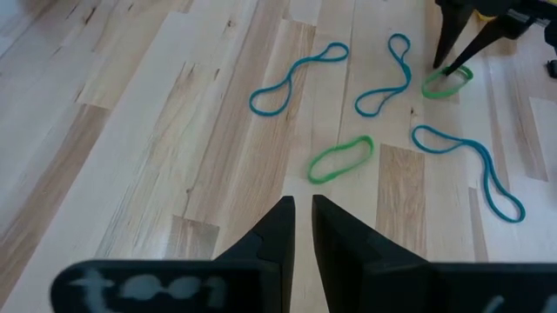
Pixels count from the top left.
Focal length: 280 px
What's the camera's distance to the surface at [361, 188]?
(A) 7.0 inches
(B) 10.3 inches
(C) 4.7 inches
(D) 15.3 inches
(B)
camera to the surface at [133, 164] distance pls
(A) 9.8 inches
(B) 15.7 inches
(A)
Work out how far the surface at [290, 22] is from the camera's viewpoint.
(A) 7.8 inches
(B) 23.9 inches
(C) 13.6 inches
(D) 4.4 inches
(C)
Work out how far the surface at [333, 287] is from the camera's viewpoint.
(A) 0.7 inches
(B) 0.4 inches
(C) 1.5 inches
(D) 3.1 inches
(D)
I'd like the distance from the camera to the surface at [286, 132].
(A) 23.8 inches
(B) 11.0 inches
(B)
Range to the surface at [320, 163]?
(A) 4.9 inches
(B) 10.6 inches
(B)
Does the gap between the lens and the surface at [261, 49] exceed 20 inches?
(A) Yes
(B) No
(B)
